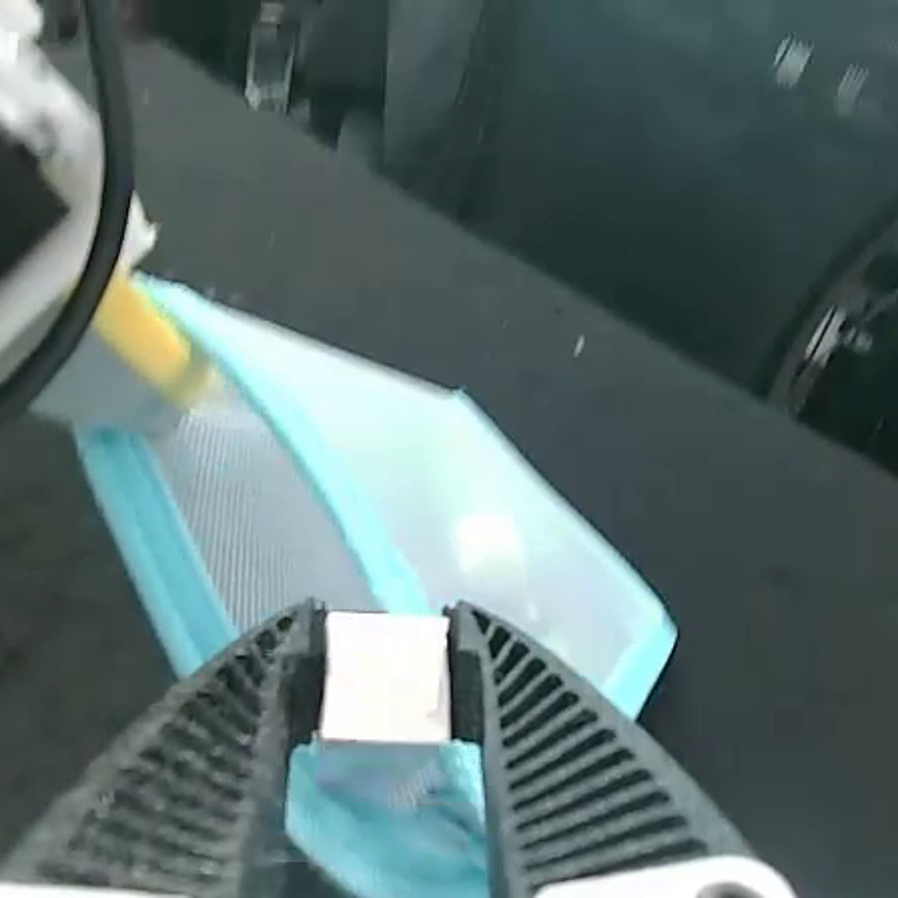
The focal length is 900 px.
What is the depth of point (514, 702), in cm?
10.6
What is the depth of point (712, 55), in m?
0.614
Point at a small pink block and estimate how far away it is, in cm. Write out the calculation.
Pixel: (385, 682)
Edges: (384, 743), (389, 616)
Span in pixels = √((389 - 384)² + (743 - 616)²) = 127 px
Real span ≈ 1.7 cm
Depth = focal length · real span / span in pixels = 900 · 1.7 / 127 = 12.0 cm
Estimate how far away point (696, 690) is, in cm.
30.1
